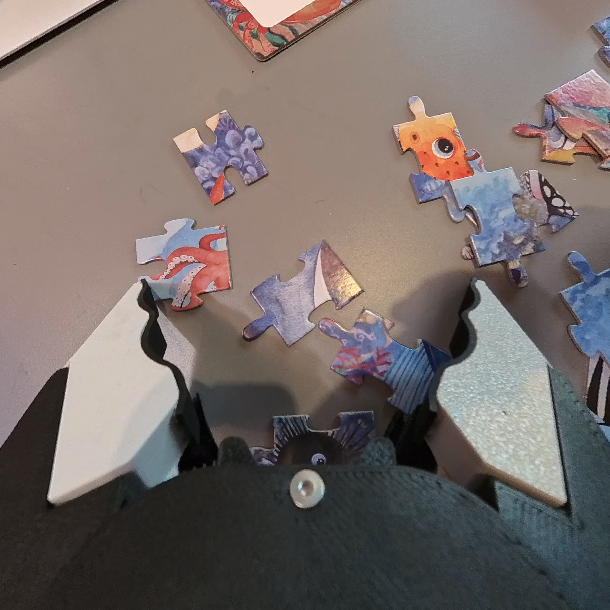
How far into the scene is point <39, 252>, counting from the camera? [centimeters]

Approximately 14.7 cm.

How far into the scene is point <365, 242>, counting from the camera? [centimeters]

Approximately 14.3 cm.

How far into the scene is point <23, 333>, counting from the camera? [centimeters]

Approximately 14.2 cm.

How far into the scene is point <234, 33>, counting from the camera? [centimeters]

Approximately 16.1 cm.

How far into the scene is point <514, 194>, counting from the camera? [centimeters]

Approximately 14.1 cm.

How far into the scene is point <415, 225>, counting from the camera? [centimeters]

Approximately 14.3 cm.

